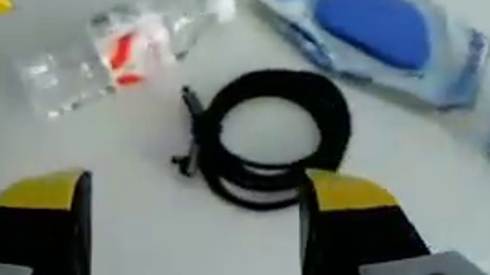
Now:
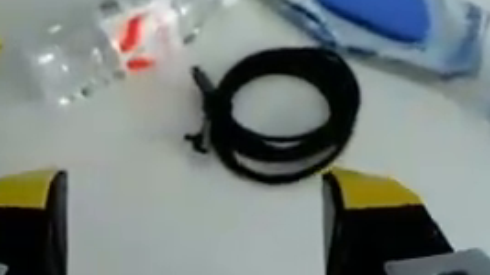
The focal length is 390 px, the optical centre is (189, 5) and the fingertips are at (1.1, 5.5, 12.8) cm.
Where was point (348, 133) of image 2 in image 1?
[337, 162]
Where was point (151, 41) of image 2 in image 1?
[142, 57]
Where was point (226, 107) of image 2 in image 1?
[215, 130]
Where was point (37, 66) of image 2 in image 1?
[28, 78]
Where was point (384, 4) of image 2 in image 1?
[384, 27]
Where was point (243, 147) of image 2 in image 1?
[230, 173]
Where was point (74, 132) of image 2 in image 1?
[64, 146]
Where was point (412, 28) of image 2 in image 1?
[411, 55]
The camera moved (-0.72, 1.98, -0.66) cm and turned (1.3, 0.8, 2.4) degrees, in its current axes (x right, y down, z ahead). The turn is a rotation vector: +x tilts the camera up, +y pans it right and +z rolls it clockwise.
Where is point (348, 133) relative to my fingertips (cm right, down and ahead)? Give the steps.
Match in image 1: (337, 162)
Lens distortion: too large to triangulate
Depth by eye ≈ 22.9 cm
Right of the camera ≈ 10.3 cm
Down from the camera ≈ 8.3 cm
Offset = (right, down, depth) - fingertips = (10.3, 8.3, 22.9) - (1.1, 5.5, 12.8) = (9.2, 2.8, 10.1) cm
If I closed now, would that point be between the fingertips? no
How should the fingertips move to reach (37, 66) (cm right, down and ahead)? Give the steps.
Match in image 1: (28, 78)
Lens distortion: large, but it has little effect on this depth
Without the rotation = (28, 78) rotated by (-1.3, -0.8, -2.4) degrees = (24, 95)
Disparity in y = 95 - 66 = 29 px
Pixels from centre = 95 - 5 = 90 px
Depth = (focal length · move down - pixels from centre · move ahead) / disparity = (390 · 1.98 - 90 · (-0.66)) / 29 = (772.2 - (-59.4)) / 29 = 831.6 / 29 = 28.7 cm
Right of the camera ≈ -11.9 cm
Down from the camera ≈ 4.8 cm
Offset = (right, down, depth) - fingertips = (-11.9, 4.8, 28.7) - (1.1, 5.5, 12.8) = (-13.0, -0.7, 15.9) cm
If I closed now, would that point be between the fingertips? no
